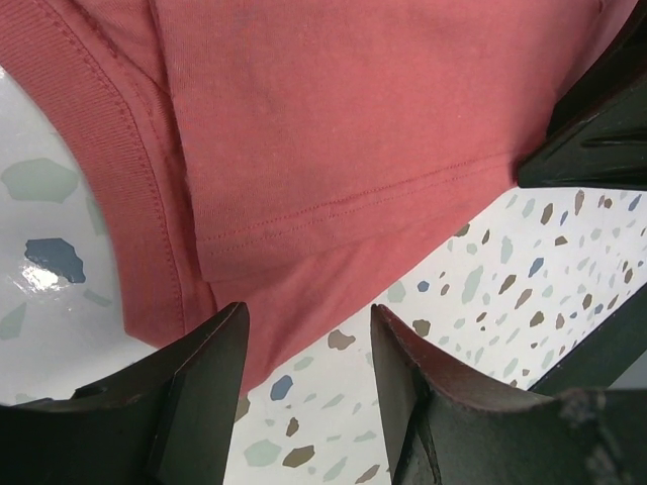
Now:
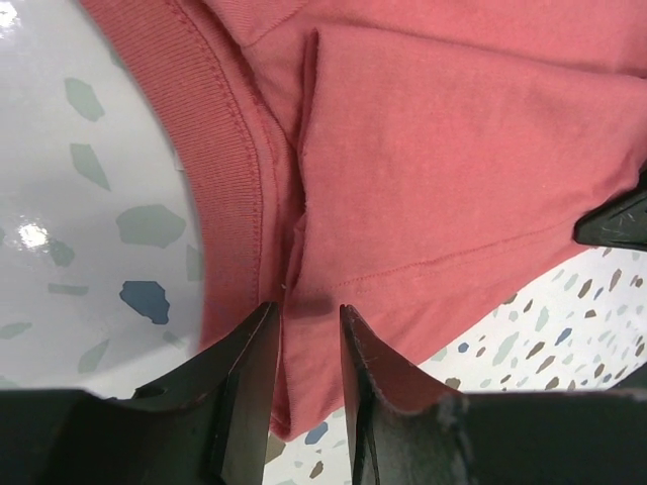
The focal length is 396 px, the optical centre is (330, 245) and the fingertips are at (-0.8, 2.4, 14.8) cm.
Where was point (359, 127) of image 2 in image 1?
[225, 64]
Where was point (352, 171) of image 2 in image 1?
[228, 110]
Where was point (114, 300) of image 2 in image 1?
[21, 261]
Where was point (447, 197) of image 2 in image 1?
[344, 131]
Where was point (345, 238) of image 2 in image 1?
[235, 180]
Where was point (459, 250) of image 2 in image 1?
[372, 186]
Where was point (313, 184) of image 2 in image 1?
[187, 125]
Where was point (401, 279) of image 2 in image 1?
[313, 220]
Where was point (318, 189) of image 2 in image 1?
[193, 130]
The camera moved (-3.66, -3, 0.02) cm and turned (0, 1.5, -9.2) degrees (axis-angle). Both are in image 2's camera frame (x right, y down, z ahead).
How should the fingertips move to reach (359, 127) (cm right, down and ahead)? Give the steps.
Match in image 1: (225, 64)
Lens distortion: small
With the camera's turn undone = (225, 64) rotated by (0, -1.5, 9.2) degrees = (244, 47)
Shift in x = 244 - 359 = -115 px
Pixels from centre = 244 - 330 = -86 px
Depth = (focal length × move right - pixels from centre × move ahead) / shift = (396 × (-3.66) - (-86) × 0.02) / (-115) = (-1449.36 - (-1.72)) / (-115) = -1447.64 / (-115) = 12.6 cm
Right of the camera = (x - centre x) × depth / focal length = (359 - 330) × 12.6 / 396 = 0.9 cm
Down from the camera = (y - centre y) × depth / focal length = (127 - 245) × 12.6 / 396 = -3.8 cm
From the fingertips = (right, down, depth) - fingertips = (0.9, -3.8, 12.6) - (-0.8, 2.4, 14.8) = (1.7, -6.2, -2.2) cm
Would the fingertips close on that exact spot? no
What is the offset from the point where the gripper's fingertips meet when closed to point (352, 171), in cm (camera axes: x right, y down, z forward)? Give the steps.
Match in image 1: (228, 110)
Lens distortion: small
With the camera's turn undone = (228, 110) rotated by (0, -1.5, 9.2) degrees = (240, 94)
Shift in x = 240 - 352 = -112 px
Pixels from centre = 240 - 330 = -90 px
Depth = (focal length × move right - pixels from centre × move ahead) / shift = (396 × (-3.66) - (-90) × 0.02) / (-112) = (-1449.36 - (-1.8)) / (-112) = -1447.56 / (-112) = 12.9 cm
Right of the camera = (x - centre x) × depth / focal length = (352 - 330) × 12.9 / 396 = 0.7 cm
Down from the camera = (y - centre y) × depth / focal length = (171 - 245) × 12.9 / 396 = -2.4 cm
From the fingertips = (right, down, depth) - fingertips = (0.7, -2.4, 12.9) - (-0.8, 2.4, 14.8) = (1.5, -4.8, -1.9) cm
Would the fingertips close on that exact spot? no
